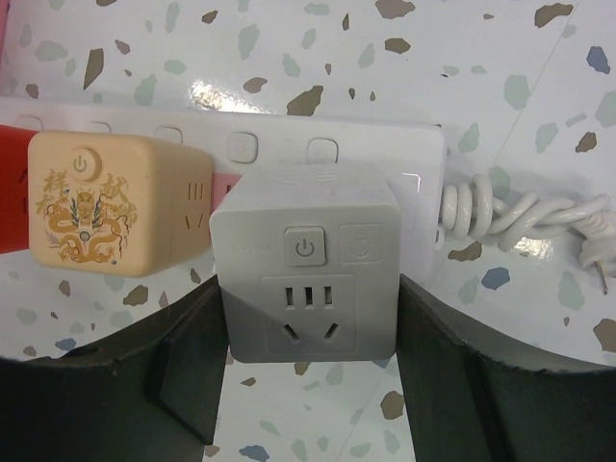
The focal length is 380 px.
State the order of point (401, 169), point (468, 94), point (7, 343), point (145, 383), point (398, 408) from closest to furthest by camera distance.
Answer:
point (145, 383) < point (401, 169) < point (468, 94) < point (398, 408) < point (7, 343)

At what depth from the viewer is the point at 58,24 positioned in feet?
0.767

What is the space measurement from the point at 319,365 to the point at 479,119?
17.2 centimetres

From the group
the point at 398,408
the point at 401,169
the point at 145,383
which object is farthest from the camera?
the point at 398,408

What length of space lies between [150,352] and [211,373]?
45 millimetres

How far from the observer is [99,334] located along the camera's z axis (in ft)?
0.831

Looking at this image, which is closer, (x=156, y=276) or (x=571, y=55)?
(x=571, y=55)

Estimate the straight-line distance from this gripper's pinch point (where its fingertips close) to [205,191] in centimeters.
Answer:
7.8

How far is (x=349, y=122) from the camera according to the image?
19.0cm

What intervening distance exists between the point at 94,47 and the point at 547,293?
30.8 cm

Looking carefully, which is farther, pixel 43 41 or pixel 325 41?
pixel 43 41

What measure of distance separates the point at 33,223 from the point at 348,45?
17.9cm

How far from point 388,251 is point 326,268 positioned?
0.020 meters

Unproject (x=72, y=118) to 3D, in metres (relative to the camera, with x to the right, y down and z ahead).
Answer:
(-0.134, -0.065, 0.207)

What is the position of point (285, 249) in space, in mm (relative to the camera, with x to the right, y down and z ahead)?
(-9, 4, 118)

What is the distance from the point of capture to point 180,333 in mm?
89

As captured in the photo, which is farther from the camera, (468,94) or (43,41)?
(43,41)

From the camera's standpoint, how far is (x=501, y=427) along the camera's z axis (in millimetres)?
62

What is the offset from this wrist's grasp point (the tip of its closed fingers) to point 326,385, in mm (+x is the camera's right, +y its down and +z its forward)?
(8, 75, 87)

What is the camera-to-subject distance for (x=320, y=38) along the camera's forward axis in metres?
0.215

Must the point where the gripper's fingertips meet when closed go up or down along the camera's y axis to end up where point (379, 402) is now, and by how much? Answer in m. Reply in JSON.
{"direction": "down", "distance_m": 0.085}

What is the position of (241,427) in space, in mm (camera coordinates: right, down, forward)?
(-49, 126, 247)

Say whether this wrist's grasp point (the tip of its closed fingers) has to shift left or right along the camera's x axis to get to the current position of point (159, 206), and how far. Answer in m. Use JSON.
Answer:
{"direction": "left", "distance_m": 0.060}

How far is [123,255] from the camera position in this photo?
0.483 feet

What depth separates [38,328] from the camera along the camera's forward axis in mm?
259

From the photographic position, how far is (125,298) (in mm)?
248

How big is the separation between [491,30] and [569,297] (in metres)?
0.155
